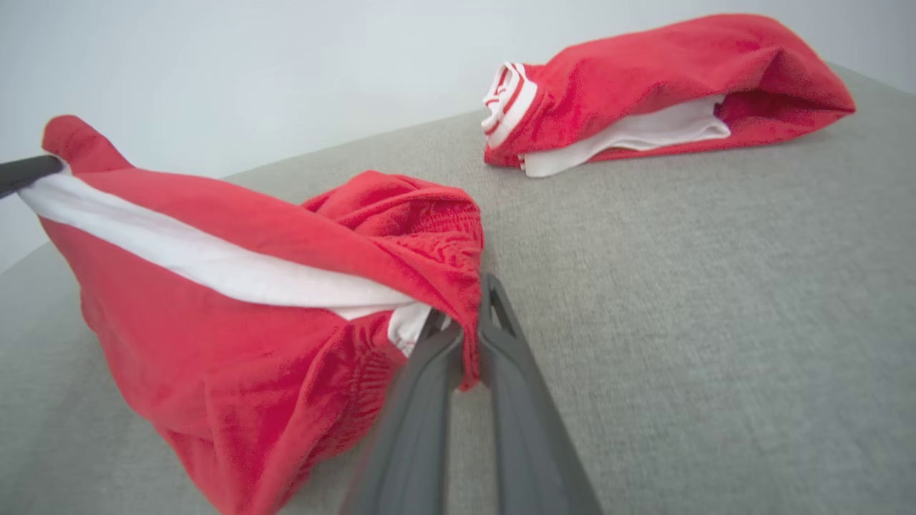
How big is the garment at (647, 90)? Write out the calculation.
Actual span ≈ 17.8 cm
Edge pixels: (490, 111), (828, 68)
Span in pixels = √((828 − 490)² + (111 − 68)²) = 341 px
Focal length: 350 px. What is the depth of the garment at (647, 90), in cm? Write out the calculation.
Distance = focal length × actual span ÷ span in pixels = 350 × 17.8 ÷ 341 = 18.3 cm
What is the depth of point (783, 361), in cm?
12.1
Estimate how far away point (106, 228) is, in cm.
15.0
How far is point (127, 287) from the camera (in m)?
0.14
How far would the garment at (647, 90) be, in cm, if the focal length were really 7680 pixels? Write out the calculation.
Distance = focal length × actual span ÷ span in pixels = 7680 × 17.8 ÷ 341 = 400.9 cm
